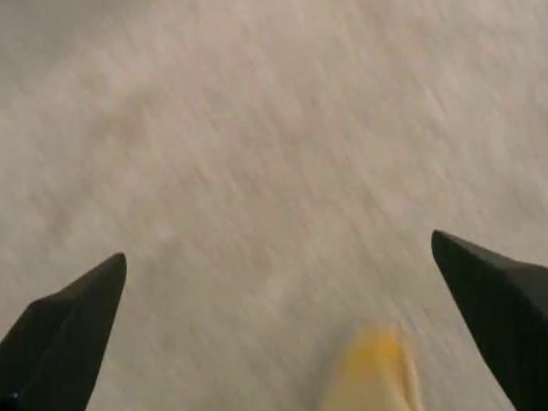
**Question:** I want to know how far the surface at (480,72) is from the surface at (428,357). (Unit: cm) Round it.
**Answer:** Roughly 19 cm.

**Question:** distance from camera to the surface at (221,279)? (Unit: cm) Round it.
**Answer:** That's 22 cm.

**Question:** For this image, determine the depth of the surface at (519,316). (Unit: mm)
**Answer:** 92 mm or so.

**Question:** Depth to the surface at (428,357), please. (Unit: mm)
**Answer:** Roughly 214 mm.

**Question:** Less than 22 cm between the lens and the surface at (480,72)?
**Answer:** nope

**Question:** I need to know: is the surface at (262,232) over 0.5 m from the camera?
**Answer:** nope

